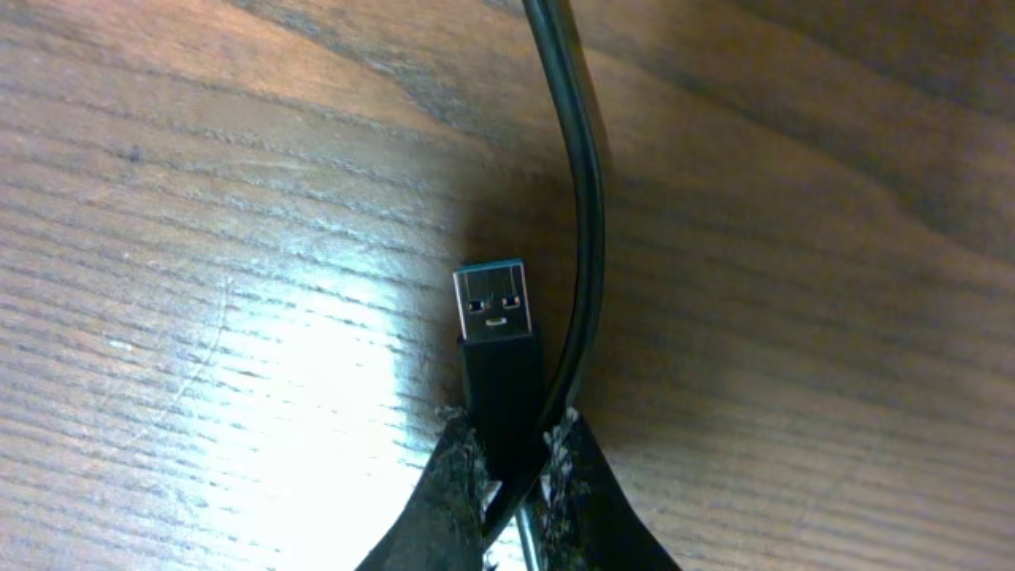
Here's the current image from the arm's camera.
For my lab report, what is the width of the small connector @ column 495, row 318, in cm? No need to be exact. 1 centimetre.
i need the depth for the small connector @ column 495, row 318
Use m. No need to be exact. 0.09 metres.
